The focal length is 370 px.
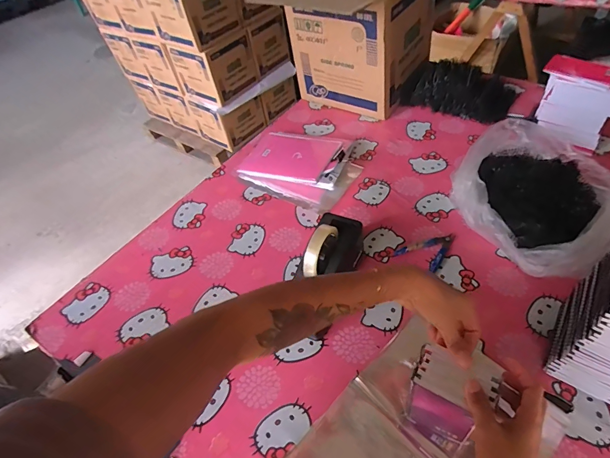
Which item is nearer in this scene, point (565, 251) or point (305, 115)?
point (565, 251)

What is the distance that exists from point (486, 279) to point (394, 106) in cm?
58.5

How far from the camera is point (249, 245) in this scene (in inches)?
30.73

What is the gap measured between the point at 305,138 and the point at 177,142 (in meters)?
1.862

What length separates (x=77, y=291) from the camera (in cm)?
76.9

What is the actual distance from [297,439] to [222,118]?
199.1cm

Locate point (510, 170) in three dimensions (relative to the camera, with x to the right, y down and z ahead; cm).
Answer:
(41.7, -11.9, 71.4)

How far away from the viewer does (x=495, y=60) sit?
215.9 cm

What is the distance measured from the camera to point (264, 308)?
1.220 feet

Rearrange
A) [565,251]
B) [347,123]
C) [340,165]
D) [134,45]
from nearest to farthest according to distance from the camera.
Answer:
[565,251] < [340,165] < [347,123] < [134,45]

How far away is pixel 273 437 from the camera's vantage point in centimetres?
53.7

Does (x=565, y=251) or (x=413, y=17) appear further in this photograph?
(x=413, y=17)

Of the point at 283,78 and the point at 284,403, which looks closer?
the point at 284,403

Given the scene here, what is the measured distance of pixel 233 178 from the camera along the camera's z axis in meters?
0.934

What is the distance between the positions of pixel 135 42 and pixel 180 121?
508 mm

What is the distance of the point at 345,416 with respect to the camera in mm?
532

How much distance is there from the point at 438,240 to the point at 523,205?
0.167m

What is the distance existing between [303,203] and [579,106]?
0.649 m

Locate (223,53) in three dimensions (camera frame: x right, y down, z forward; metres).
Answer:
(-0.434, -0.955, 2.068)

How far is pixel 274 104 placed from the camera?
2.508 metres

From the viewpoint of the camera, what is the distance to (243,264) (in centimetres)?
74.9

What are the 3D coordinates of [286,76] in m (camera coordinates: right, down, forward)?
(-0.113, -0.997, 2.444)

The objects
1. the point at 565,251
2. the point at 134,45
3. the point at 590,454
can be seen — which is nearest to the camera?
the point at 590,454
